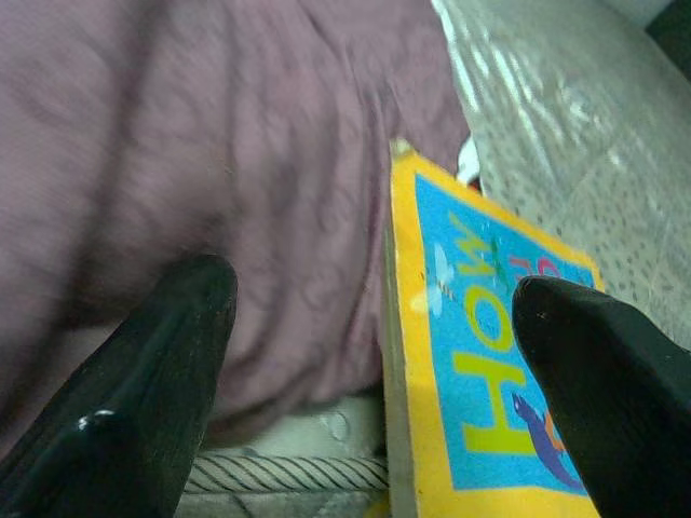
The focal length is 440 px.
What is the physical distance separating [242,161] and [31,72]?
0.045 meters

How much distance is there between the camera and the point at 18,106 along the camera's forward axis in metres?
0.066

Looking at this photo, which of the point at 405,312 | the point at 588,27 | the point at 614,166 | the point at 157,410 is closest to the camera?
the point at 157,410

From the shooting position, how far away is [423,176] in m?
0.215

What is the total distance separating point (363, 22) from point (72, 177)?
296mm

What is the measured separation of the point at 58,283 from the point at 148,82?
1.61 inches

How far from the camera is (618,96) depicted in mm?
728

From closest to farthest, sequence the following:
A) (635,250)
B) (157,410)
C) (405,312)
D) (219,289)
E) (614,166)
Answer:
(157,410)
(219,289)
(405,312)
(635,250)
(614,166)

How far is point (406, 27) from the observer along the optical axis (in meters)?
0.336

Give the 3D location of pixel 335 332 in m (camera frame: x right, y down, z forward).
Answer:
(-0.004, 0.024, 0.138)

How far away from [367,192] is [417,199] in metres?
0.052

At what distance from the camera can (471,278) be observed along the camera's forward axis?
202 millimetres

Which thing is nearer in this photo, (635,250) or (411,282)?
(411,282)

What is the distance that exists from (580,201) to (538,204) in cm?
7.2

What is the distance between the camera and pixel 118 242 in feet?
0.248

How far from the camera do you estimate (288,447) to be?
147 mm

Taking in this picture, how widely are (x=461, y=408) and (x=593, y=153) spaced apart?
43.8 cm

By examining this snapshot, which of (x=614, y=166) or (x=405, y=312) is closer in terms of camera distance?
(x=405, y=312)

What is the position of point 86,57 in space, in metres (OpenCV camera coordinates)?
(-0.044, -0.034, 0.073)

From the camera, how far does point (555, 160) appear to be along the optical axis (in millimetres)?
420

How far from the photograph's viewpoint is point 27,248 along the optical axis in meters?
0.064

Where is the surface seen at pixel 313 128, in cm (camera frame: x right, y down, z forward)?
(-1.1, -4.0, 13.7)

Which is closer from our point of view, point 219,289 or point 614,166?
point 219,289
